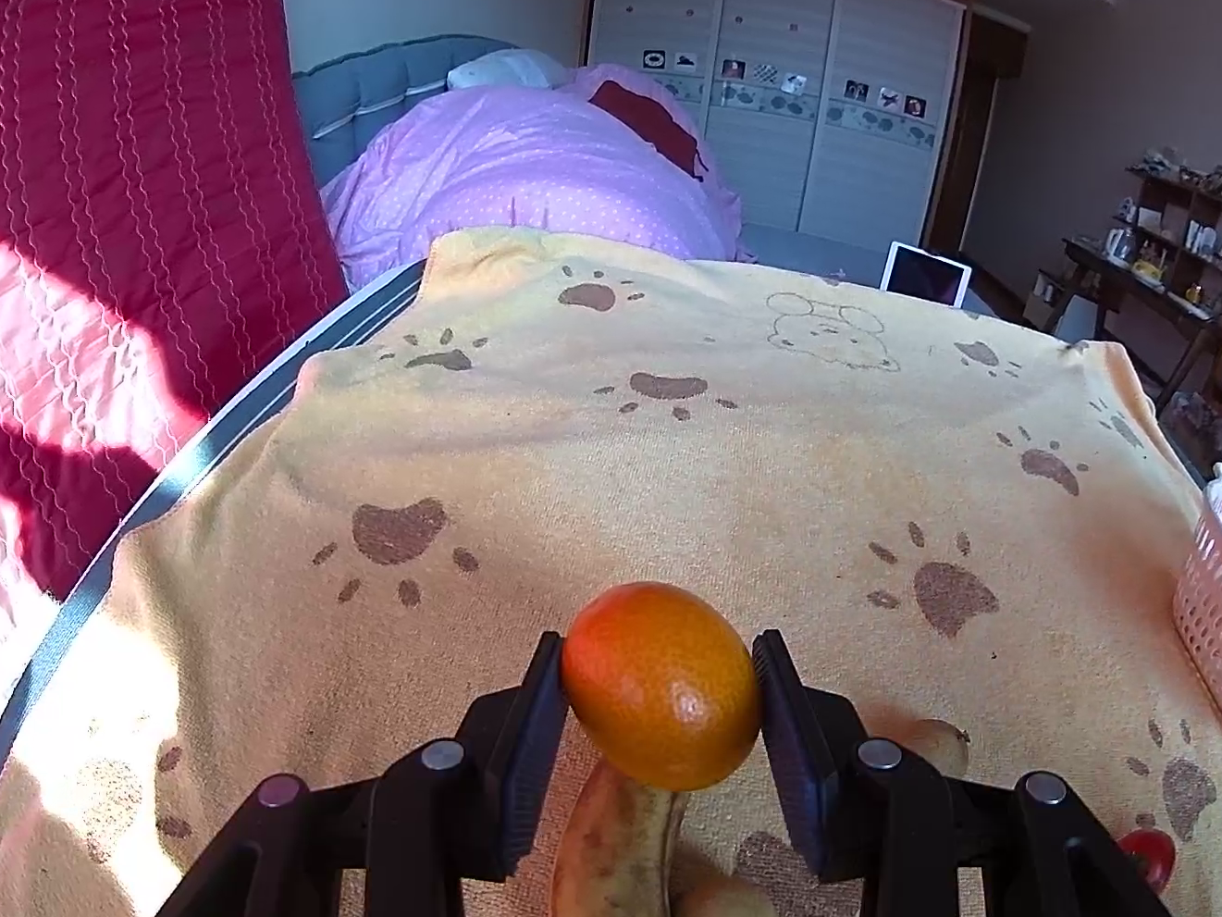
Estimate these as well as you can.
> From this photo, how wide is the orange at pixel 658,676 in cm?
Approximately 3.4cm
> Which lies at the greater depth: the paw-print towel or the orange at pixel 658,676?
The paw-print towel
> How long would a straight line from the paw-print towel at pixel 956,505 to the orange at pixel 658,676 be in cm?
Approximately 22.6cm
